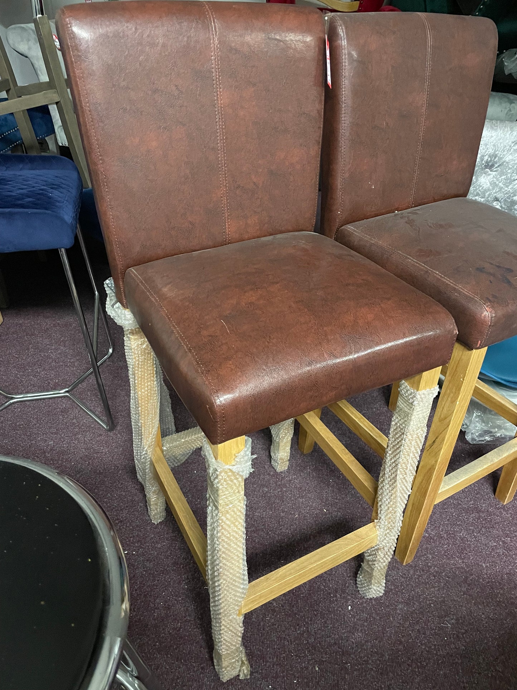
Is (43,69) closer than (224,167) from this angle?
No

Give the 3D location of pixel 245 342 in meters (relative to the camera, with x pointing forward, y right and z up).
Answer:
(0.63, -0.02, 0.00)

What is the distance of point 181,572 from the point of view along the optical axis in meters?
1.02

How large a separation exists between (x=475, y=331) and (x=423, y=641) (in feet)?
2.01

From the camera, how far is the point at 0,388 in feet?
4.84

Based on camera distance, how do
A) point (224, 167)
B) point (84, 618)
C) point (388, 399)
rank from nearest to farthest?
point (84, 618) < point (224, 167) < point (388, 399)

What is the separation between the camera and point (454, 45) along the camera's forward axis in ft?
3.13

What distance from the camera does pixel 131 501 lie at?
1.16 metres

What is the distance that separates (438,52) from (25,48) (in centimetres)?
240

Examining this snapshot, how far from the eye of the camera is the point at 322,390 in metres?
0.65

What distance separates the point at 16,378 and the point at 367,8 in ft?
6.65

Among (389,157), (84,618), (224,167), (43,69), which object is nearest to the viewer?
(84,618)

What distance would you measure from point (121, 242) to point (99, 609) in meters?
0.55

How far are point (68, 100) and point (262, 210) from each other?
1610 millimetres

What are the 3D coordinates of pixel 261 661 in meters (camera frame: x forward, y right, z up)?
(0.89, 0.00, -0.58)

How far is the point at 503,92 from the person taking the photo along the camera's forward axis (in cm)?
160

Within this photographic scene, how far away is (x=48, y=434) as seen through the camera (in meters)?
1.34

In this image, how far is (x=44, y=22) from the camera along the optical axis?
6.39 feet

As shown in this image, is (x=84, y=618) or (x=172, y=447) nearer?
(x=84, y=618)

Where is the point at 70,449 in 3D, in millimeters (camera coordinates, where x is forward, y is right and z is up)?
(1296, -504, -280)

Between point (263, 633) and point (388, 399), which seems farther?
point (388, 399)

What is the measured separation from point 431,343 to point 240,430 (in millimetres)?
320

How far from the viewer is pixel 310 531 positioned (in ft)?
3.63
